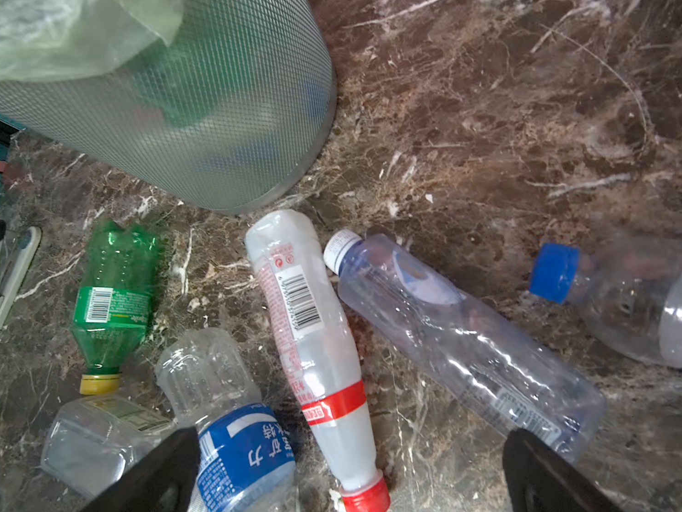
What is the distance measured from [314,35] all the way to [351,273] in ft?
0.642

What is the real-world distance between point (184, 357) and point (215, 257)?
0.118m

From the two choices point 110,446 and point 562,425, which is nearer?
point 562,425

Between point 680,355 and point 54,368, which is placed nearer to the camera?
point 680,355

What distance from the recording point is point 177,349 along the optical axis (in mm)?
239

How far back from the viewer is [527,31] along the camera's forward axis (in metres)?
0.258

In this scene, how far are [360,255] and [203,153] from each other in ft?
0.457

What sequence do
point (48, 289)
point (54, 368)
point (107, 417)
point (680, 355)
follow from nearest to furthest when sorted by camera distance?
point (680, 355) → point (107, 417) → point (54, 368) → point (48, 289)

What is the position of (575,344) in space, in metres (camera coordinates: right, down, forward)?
(0.149, 0.052, 0.189)

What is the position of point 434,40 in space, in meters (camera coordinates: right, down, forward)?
(0.087, -0.187, 0.292)

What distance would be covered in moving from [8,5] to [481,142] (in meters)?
0.271

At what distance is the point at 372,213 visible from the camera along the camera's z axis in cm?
27.1

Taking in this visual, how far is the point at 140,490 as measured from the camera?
6.8cm

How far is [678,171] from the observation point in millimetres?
193

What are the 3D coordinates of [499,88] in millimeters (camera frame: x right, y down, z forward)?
(131, -127, 254)

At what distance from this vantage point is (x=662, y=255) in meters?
0.142

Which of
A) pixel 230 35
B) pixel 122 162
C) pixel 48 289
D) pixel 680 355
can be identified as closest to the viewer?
pixel 680 355

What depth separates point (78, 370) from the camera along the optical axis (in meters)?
0.374

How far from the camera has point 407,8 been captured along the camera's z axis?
314 millimetres

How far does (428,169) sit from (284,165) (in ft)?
0.424

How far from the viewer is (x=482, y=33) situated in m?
0.274

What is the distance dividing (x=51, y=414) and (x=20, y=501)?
0.301 ft
